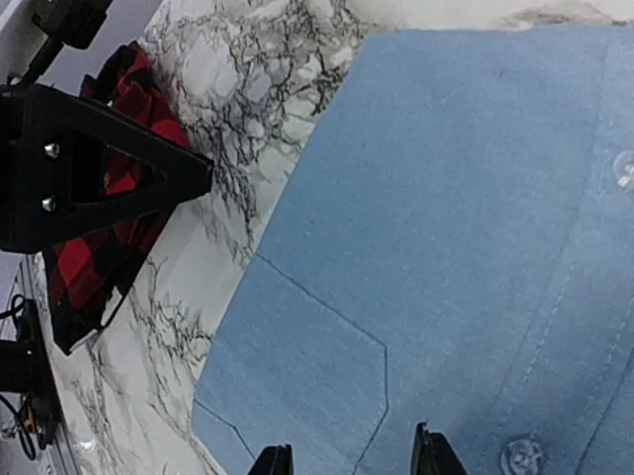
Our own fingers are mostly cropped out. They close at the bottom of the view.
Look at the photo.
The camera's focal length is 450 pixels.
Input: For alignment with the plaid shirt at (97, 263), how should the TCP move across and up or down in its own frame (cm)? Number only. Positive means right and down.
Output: [-18.7, 7.2]
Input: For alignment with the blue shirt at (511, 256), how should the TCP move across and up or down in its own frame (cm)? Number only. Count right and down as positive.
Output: [5.5, -2.2]
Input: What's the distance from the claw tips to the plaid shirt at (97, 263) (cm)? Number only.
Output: 29.8
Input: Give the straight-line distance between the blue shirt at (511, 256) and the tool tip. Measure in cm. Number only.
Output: 8.3
